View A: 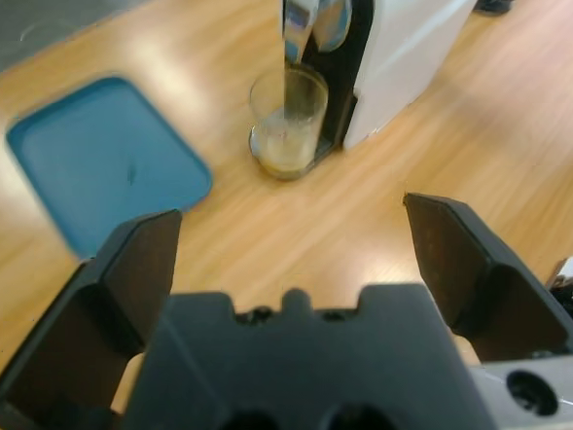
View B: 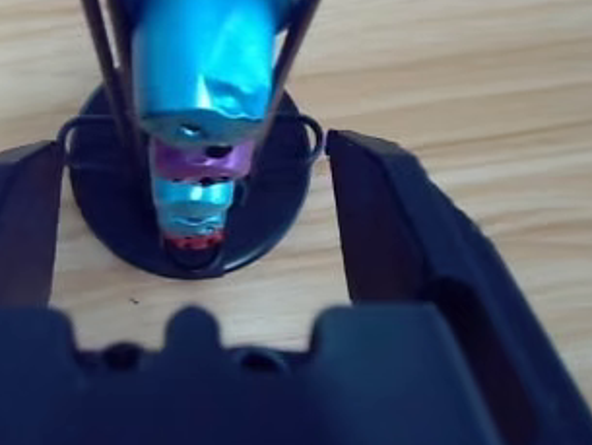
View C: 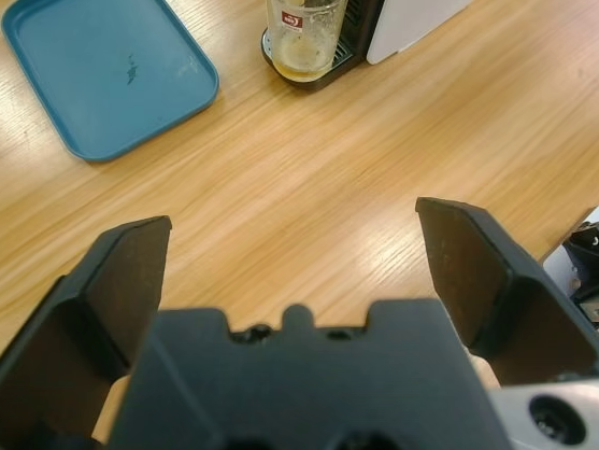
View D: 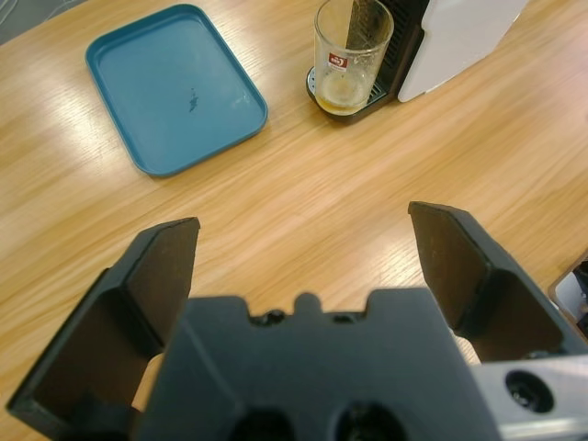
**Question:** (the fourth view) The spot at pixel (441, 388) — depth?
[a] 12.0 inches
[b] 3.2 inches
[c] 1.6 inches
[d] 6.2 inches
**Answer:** [c]

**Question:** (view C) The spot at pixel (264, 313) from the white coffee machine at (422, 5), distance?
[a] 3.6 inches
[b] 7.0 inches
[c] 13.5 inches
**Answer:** [c]

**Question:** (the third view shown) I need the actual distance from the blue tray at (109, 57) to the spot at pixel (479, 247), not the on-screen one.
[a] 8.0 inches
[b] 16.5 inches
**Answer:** [b]

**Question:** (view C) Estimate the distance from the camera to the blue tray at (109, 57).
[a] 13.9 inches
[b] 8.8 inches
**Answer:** [a]

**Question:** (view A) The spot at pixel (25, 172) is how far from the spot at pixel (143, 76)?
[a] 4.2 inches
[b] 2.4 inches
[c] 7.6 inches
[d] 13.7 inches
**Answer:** [c]

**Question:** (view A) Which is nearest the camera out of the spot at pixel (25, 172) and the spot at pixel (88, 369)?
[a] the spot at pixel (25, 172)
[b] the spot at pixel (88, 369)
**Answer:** [b]

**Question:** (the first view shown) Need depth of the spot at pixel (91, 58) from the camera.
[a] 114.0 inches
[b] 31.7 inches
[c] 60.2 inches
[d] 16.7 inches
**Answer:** [d]

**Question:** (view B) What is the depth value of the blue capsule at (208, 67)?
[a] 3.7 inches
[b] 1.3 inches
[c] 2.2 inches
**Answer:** [a]

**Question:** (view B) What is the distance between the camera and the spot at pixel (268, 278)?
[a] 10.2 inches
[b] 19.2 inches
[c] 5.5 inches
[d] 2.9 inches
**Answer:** [a]

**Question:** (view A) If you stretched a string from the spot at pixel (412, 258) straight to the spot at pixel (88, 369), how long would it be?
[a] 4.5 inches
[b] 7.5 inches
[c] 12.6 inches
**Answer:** [c]

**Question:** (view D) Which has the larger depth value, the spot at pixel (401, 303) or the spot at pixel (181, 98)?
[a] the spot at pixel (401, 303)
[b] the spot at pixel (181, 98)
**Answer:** [b]

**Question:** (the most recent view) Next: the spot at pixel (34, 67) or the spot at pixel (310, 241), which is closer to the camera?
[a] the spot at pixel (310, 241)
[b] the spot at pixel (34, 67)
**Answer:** [a]

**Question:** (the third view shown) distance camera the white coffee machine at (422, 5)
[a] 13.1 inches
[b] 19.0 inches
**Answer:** [a]

